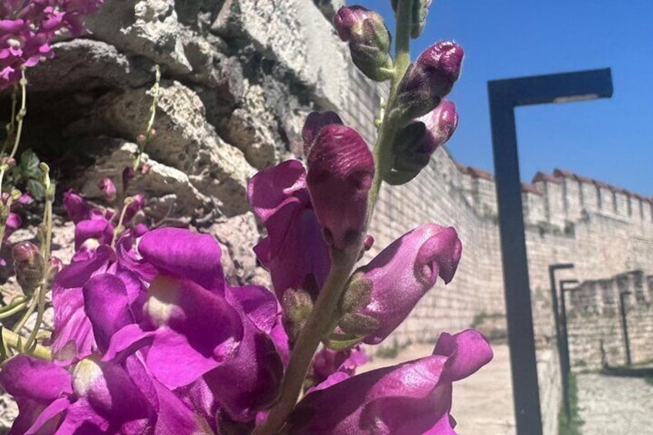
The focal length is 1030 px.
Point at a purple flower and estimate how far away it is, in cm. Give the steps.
Pixel: (289, 229)
Opposite edges: (275, 166), (303, 288)
Span in the image = √((303 − 275)² + (288 − 166)²) = 125 px
True span ≈ 2.7 cm
Distance = focal length × true span / span in the image = 1030 × 2.7 / 125 = 22.2 cm
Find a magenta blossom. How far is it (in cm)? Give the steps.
Pixel: (395, 394)
Opposite edges: (290, 433), (490, 359)
Span in the image = √((490 − 290)² + (433 − 359)²) = 213 px
True span ≈ 4.3 cm
Distance = focal length × true span / span in the image = 1030 × 4.3 / 213 = 20.8 cm
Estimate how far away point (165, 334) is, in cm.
19.9
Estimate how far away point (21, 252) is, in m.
0.26
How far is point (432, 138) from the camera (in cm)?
21.9
